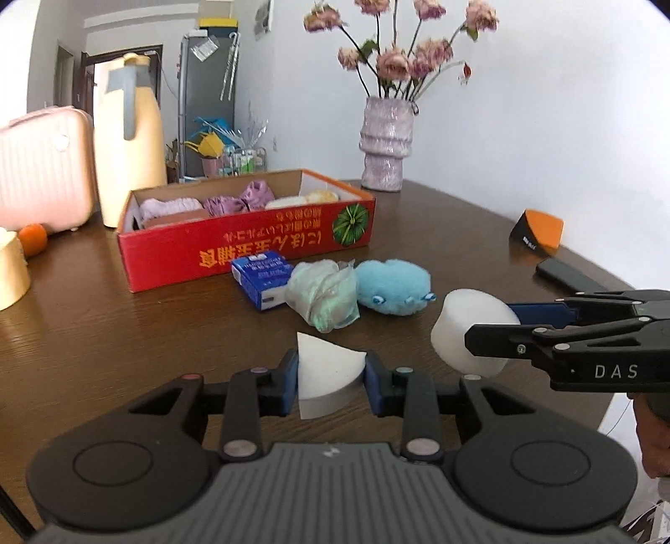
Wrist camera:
[INFO] farther from viewpoint the spot at pixel (109,401) vs the spot at pixel (557,141): spot at pixel (557,141)
[INFO] the spot at pixel (241,97) depth estimate (mm): 2445
[INFO] direct distance the spot at pixel (109,401)–the spot at pixel (241,97) (mm): 2952
[INFO] farther item, the spot at pixel (214,227) vs the spot at pixel (267,405): spot at pixel (214,227)
[INFO] far object the spot at pixel (585,299) vs the spot at pixel (488,188): spot at pixel (488,188)
[INFO] the spot at pixel (488,188) distance from the spot at pixel (267,405) (mm): 814
